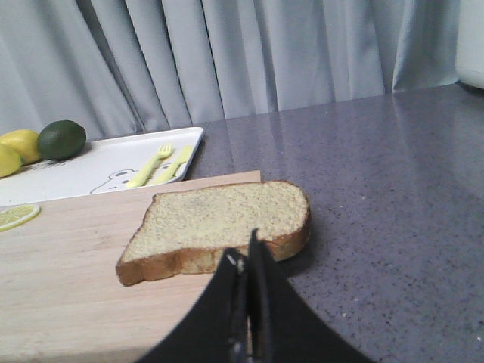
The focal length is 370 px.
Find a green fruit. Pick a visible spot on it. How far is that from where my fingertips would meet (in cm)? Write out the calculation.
Where the fingertips would meet: pixel (249, 274), depth: about 11.7 cm
Green fruit: pixel (63, 138), depth: about 63.6 cm
Ahead = object depth - fingertip depth = 63.6 - 11.7 = 51.9 cm
Right of the fingertips: about -30.3 cm
Down from the fingertips: about -9.1 cm
Distance = sqrt(ahead^2 + right^2 + down^2) = sqrt(51.9^2 + (-30.3)^2 + (-9.1)^2) = 60.8 cm
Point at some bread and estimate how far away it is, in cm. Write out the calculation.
Location: (185, 232)
Opposite edges: (129, 241), (309, 213)
Size in the image = sqrt((309 - 129)^2 + (241 - 213)^2) = 182 px
Actual size: about 13.9 cm
Distance = focal length * actual size / size in the image = 370 * 13.9 / 182 = 28.3 cm
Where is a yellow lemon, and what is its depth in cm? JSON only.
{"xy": [23, 140], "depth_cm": 64.3}
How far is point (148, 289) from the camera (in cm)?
25.8
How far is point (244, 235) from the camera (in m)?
0.267
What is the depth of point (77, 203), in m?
0.428
